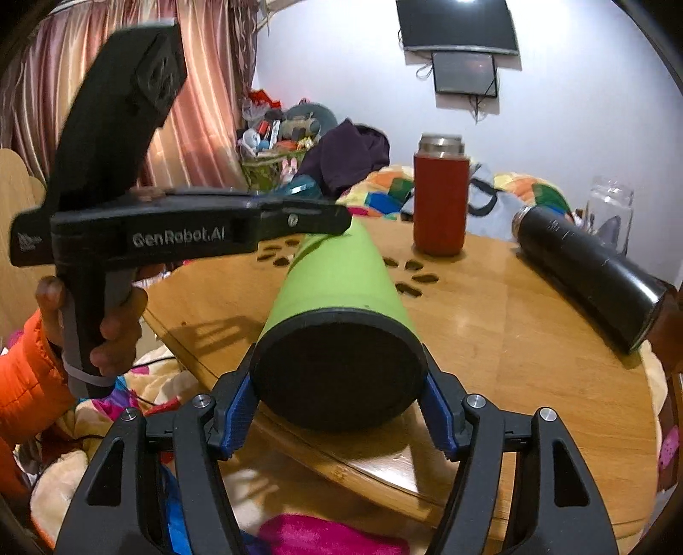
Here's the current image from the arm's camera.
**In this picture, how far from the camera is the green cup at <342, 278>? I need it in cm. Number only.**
9.7

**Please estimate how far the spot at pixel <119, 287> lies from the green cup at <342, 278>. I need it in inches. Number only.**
4.3

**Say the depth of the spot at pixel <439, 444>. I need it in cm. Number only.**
6.8

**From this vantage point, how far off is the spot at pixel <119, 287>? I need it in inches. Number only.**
3.9

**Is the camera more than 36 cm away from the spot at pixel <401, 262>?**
no

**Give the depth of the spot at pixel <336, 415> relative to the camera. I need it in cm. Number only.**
9.8

